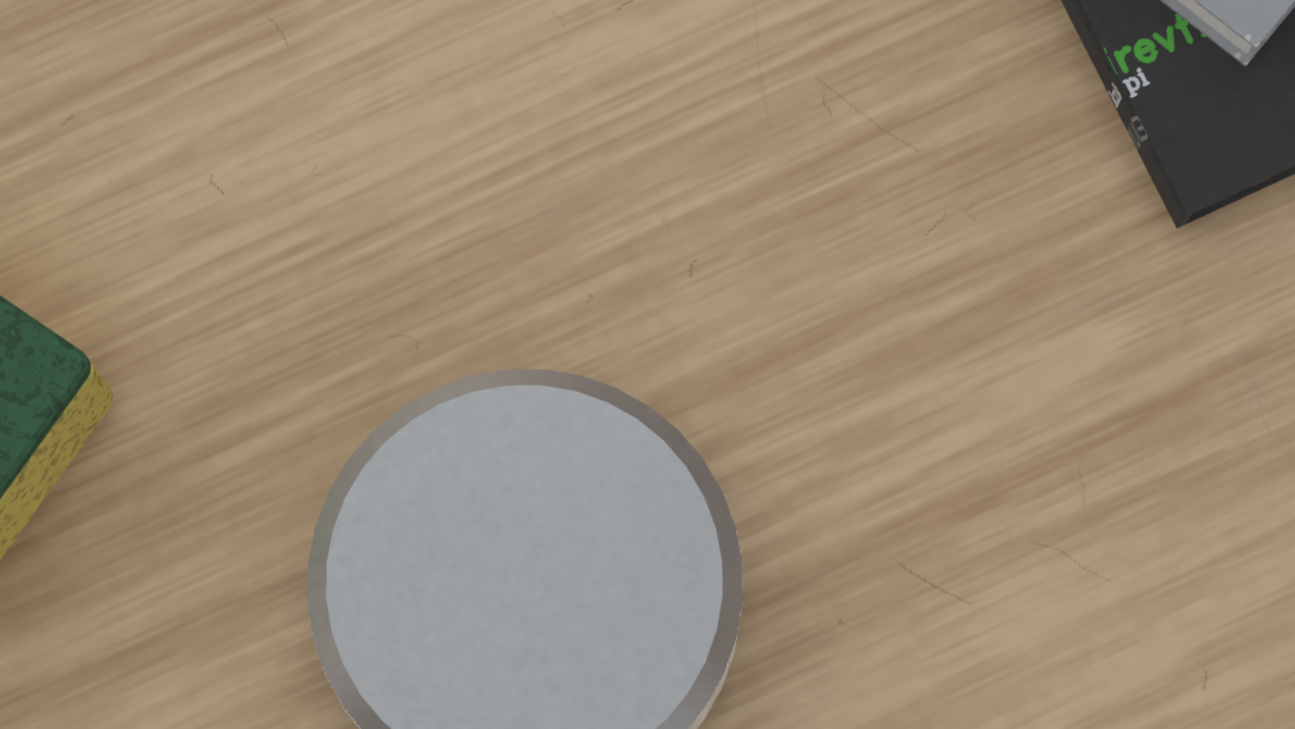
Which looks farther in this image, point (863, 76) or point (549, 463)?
point (863, 76)

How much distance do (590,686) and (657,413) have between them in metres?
0.056

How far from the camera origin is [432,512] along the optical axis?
2.469ft

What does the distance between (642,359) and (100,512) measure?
0.377 feet

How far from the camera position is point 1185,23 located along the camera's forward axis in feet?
2.613

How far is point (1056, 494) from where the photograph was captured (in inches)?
31.05

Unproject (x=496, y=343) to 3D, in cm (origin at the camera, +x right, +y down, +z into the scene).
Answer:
(-3.1, -0.4, 79.5)

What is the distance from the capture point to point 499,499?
75.3 centimetres

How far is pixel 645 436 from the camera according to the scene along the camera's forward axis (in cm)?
75.5

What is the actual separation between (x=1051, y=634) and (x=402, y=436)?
13.8 centimetres

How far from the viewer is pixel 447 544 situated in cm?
75.1

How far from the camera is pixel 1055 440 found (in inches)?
31.13

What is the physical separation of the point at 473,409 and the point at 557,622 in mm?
45

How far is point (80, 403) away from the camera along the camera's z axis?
0.766m

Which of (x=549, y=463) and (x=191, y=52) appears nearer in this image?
(x=549, y=463)

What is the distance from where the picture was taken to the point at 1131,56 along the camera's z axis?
79.5cm

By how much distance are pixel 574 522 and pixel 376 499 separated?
0.039 m

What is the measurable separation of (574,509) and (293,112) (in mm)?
112

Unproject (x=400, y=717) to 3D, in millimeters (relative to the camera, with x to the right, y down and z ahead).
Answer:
(-48, 68, 745)

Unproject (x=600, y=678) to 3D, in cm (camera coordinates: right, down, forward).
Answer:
(-0.9, 6.1, 74.6)
